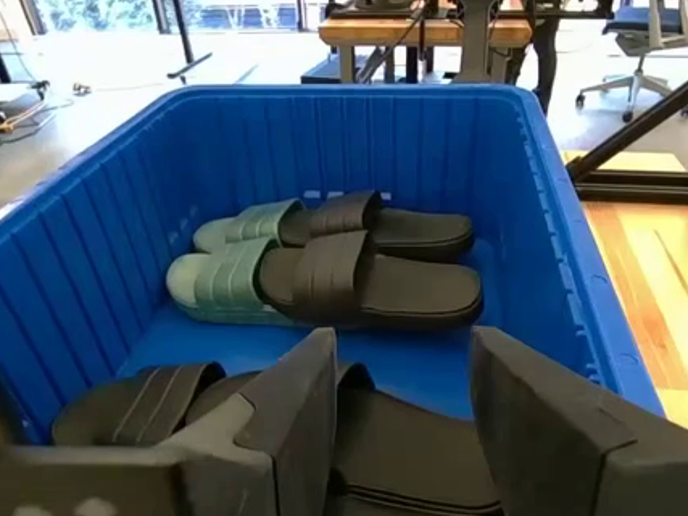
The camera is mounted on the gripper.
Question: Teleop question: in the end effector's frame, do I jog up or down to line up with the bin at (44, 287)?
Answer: Down.

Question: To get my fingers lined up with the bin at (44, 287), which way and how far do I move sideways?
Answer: Left by 27.4 centimeters.

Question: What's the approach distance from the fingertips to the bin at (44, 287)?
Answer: 30.3 centimeters.

